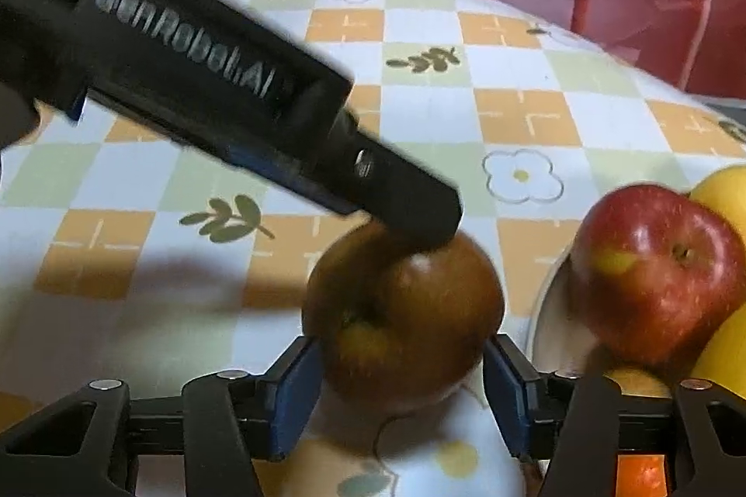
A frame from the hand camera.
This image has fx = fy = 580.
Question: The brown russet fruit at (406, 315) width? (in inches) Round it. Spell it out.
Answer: Two inches

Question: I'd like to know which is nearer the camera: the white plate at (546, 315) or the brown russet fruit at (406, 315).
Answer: The brown russet fruit

